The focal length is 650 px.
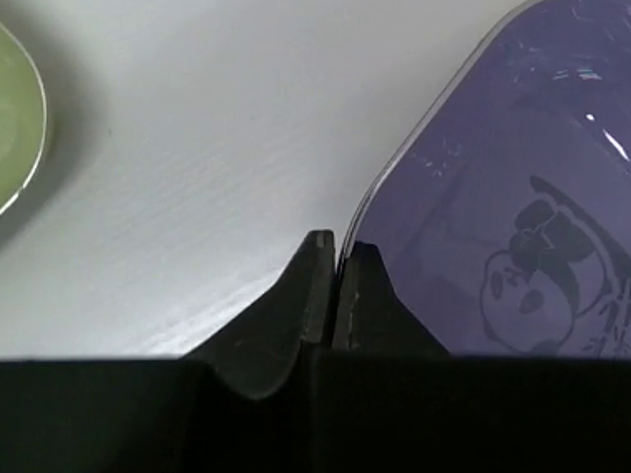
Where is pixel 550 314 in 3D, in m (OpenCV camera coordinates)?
(0.073, 0.024, 0.199)

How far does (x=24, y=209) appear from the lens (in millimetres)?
314

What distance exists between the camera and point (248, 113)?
0.303 metres

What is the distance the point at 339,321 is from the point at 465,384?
0.063 meters

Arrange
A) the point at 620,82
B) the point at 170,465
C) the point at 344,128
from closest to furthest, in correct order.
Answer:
the point at 170,465 < the point at 620,82 < the point at 344,128

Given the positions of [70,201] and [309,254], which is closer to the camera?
[309,254]

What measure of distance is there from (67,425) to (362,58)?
280mm

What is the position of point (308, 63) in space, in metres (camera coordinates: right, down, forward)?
(-0.003, -0.080, 0.299)

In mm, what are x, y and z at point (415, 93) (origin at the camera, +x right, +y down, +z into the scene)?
(47, -66, 295)

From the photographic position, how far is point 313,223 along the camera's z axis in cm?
30.2

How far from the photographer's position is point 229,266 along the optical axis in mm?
306

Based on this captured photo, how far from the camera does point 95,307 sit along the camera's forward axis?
313 millimetres

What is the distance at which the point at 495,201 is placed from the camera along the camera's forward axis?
0.196 m

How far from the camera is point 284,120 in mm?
301

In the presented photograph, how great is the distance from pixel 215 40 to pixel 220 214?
81mm

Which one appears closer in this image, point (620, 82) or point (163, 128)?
point (620, 82)

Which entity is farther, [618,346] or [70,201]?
[70,201]

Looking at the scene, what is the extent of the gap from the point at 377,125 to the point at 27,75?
0.159m

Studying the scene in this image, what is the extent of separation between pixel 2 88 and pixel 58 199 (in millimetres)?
58

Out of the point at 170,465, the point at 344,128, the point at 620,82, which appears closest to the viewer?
the point at 170,465

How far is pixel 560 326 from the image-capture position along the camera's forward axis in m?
0.199

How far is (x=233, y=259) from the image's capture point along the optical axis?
0.306 meters

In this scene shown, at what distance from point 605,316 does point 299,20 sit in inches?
7.38
